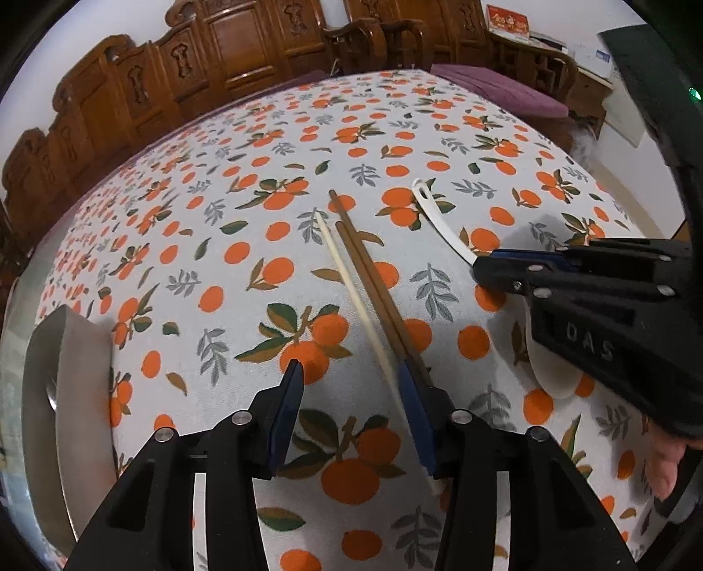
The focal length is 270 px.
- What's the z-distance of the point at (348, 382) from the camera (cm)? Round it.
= 13
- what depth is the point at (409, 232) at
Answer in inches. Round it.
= 7
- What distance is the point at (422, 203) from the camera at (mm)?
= 184
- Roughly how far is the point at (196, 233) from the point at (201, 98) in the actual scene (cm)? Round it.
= 103
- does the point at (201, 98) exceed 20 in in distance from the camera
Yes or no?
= Yes
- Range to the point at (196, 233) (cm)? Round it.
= 21
